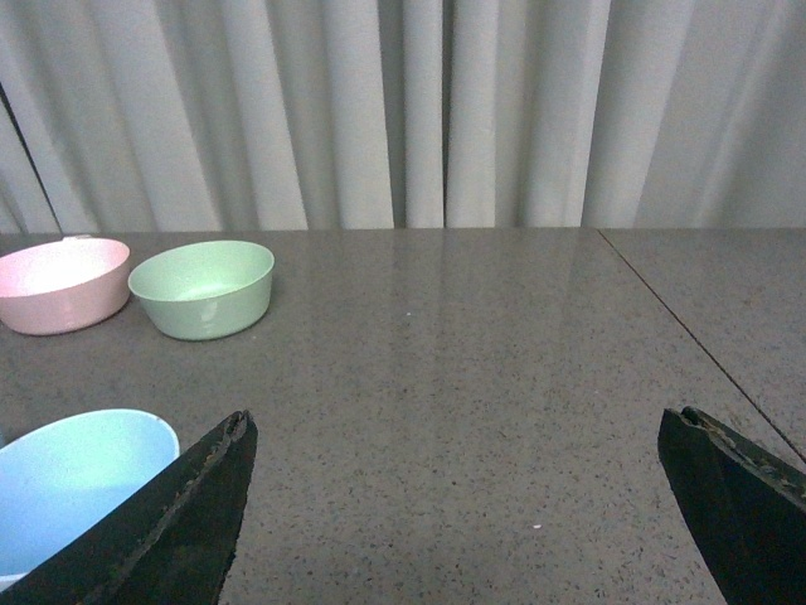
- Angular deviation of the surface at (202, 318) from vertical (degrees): 14
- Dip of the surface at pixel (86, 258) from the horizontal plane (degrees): 62
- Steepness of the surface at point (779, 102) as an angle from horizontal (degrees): 86
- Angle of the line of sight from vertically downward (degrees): 61
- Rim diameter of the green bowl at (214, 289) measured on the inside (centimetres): 11.5
